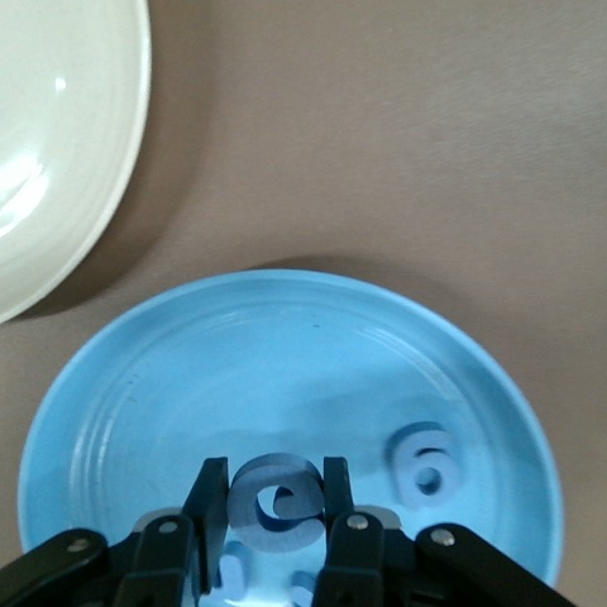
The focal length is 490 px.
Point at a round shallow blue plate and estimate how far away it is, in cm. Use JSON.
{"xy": [245, 366], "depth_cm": 19.1}
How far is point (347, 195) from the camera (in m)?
0.18
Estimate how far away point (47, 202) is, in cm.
18.2
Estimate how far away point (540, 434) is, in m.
0.17
